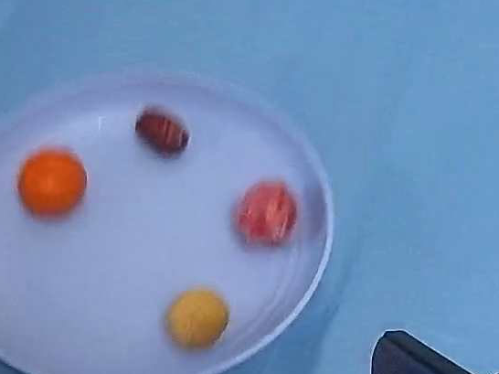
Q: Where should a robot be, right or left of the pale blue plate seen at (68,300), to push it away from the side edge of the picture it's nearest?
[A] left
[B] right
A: A
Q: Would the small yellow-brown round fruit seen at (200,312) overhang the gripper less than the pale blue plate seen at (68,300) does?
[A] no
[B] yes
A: B
